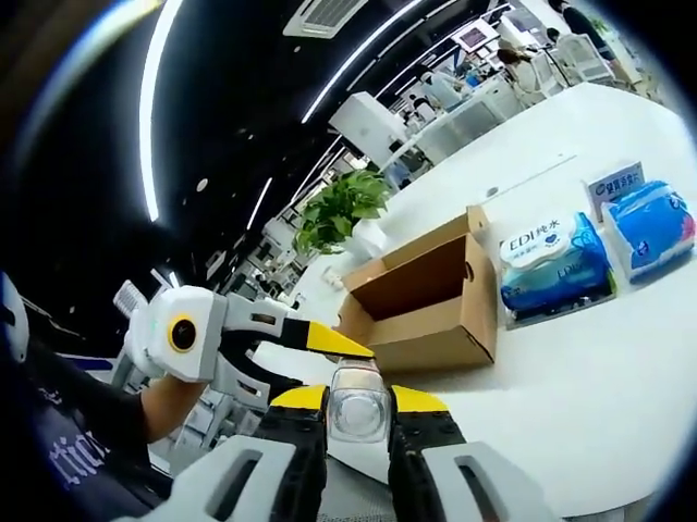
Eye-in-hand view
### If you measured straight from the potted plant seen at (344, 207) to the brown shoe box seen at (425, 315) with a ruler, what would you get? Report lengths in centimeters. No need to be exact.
48 cm

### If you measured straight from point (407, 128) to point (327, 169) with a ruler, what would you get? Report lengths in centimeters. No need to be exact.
228 cm

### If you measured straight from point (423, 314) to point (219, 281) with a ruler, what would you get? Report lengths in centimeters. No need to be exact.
638 cm

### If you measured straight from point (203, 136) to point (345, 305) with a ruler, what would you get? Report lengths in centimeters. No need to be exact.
327 cm

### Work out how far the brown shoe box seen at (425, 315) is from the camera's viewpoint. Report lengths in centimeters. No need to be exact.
39 cm

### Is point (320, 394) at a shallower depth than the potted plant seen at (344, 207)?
yes

